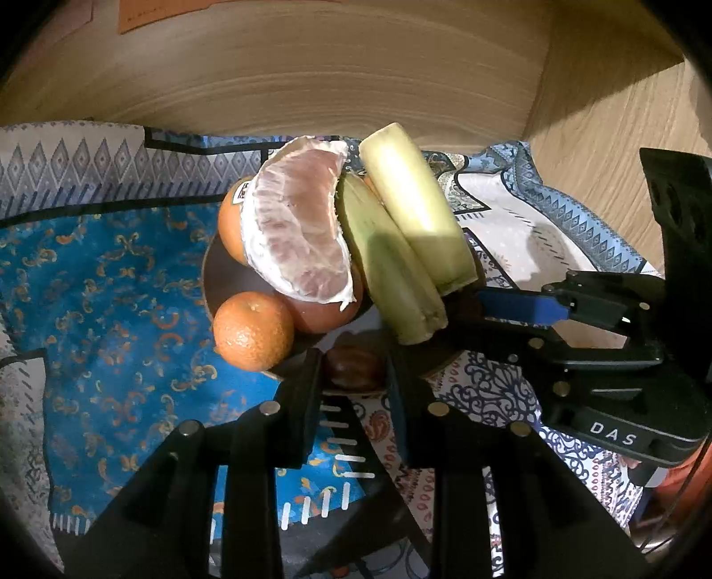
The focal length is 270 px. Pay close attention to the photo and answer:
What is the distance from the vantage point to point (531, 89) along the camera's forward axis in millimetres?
265

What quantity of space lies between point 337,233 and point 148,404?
0.482ft

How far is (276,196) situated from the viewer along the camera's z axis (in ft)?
0.381

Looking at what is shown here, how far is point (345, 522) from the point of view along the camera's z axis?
9.3cm

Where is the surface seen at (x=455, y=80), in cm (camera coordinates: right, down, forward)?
(12.0, -24.9, 24.2)

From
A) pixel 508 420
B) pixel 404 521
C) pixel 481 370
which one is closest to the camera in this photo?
pixel 404 521

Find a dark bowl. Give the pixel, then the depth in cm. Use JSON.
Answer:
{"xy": [214, 285], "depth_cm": 15.4}

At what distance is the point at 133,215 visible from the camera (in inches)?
5.58

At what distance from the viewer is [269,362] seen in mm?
110

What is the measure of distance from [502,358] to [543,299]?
45 millimetres

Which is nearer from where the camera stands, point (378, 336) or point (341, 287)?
point (341, 287)

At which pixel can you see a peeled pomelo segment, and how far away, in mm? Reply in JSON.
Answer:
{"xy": [298, 232], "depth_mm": 115}

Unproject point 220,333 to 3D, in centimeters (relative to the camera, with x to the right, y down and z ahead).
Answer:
(-5.7, 1.9, 10.5)

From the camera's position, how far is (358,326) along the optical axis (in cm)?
16.3

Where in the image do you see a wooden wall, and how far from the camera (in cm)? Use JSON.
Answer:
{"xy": [334, 67], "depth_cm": 20.0}

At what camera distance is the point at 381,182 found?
0.156 meters

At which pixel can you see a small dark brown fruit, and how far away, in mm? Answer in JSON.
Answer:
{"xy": [354, 366], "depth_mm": 116}

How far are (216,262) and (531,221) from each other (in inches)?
13.41

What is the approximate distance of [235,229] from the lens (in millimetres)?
148

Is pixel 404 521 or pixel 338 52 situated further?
pixel 338 52
